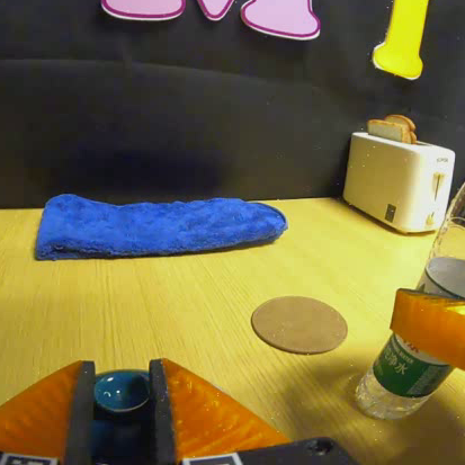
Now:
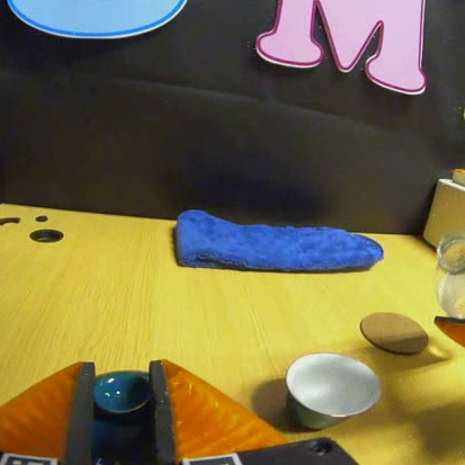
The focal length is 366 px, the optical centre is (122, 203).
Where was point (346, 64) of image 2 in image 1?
[215, 12]
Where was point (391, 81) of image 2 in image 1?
[275, 27]
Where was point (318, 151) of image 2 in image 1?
[193, 113]
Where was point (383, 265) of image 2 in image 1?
[290, 236]
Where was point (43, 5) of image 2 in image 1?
out of view
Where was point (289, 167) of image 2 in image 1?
[162, 135]
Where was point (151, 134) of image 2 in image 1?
out of view
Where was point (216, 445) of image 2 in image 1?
on the gripper
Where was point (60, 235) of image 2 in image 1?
out of view
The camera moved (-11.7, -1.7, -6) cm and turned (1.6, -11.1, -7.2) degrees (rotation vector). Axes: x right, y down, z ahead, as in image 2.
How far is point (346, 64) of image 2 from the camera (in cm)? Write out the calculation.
In image 1: (215, 12)
Lens distortion: too large to triangulate
Estimated depth ≈ 49.6 cm
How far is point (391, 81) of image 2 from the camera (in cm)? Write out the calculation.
In image 1: (275, 27)
Lens distortion: too large to triangulate
Estimated depth ≈ 49.0 cm
